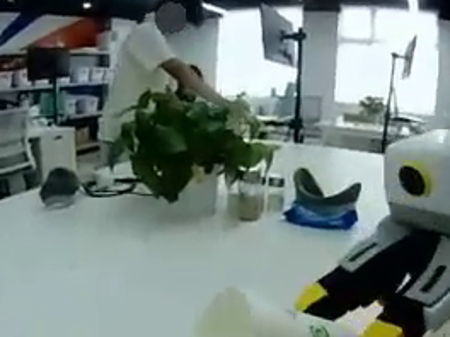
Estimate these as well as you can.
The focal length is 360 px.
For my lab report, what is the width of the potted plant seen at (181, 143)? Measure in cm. 32.0 centimeters
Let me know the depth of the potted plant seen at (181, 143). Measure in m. 0.766 meters
